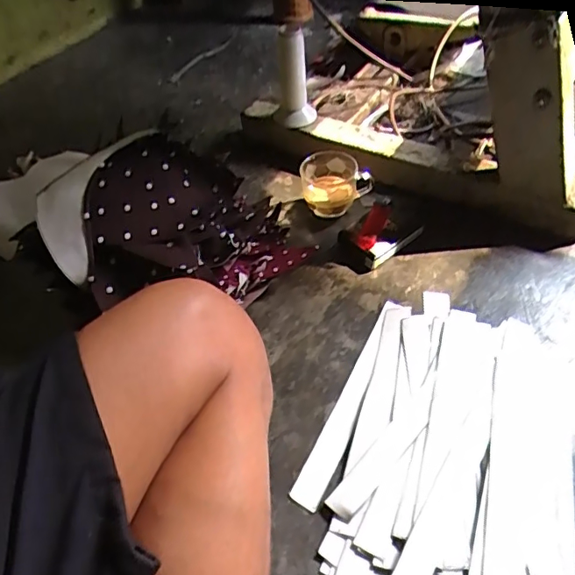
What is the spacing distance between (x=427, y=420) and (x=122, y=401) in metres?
0.272

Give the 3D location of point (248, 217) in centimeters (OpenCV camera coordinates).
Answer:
(-4.1, -7.4, 56.1)

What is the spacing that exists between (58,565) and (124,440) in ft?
0.252

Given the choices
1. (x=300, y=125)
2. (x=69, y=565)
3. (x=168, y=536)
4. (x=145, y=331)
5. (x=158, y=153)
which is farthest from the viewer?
(x=300, y=125)

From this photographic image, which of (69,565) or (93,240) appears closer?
(69,565)

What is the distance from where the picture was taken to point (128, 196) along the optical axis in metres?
0.530

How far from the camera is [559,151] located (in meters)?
0.585

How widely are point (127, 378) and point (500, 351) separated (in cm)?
36.4

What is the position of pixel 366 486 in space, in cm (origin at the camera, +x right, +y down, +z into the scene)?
(6.8, 17.0, 45.1)

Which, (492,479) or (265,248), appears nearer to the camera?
(492,479)

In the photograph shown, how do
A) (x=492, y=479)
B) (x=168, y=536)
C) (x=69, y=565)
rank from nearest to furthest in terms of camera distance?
(x=69, y=565), (x=168, y=536), (x=492, y=479)

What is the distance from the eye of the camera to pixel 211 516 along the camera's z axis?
0.334 meters

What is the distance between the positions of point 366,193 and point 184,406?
0.437m

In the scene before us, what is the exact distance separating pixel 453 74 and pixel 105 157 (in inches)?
25.88

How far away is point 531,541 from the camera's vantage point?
0.416 m

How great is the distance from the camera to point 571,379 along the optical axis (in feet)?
1.710

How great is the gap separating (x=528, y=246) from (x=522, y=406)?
0.244 m

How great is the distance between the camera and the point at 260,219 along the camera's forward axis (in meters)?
0.573

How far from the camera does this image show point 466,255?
64.2 centimetres

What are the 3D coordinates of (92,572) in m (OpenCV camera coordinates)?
(-0.111, 0.162, 0.301)

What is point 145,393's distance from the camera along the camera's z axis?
0.355 meters

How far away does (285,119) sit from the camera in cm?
77.6

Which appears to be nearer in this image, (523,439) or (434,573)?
(434,573)
